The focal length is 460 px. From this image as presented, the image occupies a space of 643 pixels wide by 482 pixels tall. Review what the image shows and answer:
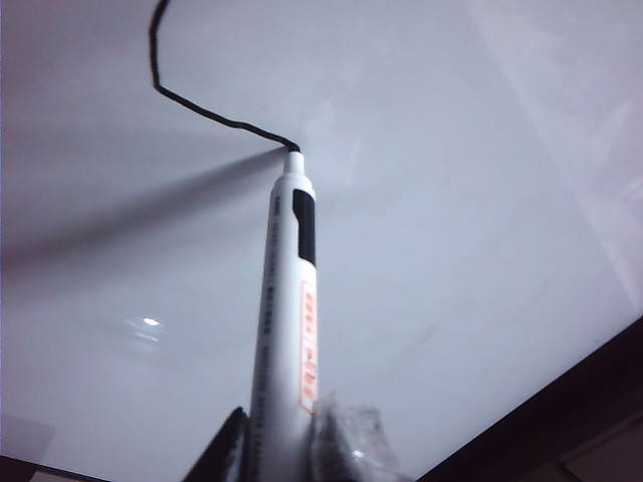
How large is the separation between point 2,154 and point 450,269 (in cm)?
18.8

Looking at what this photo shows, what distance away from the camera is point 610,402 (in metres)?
0.23

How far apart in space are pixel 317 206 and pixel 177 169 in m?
0.06

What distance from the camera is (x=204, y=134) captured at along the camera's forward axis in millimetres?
164

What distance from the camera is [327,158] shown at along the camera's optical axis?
16.5 centimetres

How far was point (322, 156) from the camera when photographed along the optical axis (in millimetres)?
165

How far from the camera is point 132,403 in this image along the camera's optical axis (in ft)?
1.05

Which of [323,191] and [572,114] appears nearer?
[572,114]

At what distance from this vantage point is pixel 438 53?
13.7cm

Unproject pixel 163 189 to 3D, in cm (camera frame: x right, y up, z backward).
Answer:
(-6.6, 2.0, -18.4)

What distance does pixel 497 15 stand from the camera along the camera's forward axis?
129 millimetres

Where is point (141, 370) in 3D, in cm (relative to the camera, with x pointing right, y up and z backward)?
(-11.6, -8.2, -28.7)

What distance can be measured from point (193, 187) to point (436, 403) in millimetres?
193

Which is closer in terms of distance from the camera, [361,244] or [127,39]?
[127,39]

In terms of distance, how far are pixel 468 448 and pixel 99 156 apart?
11.15 inches

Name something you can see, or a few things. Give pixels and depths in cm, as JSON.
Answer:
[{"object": "whiteboard", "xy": [452, 201], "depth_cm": 17.3}, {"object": "marker pen", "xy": [286, 302], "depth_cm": 10.8}]

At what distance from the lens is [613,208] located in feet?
0.55

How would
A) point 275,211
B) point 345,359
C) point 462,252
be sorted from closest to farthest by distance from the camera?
point 275,211
point 462,252
point 345,359
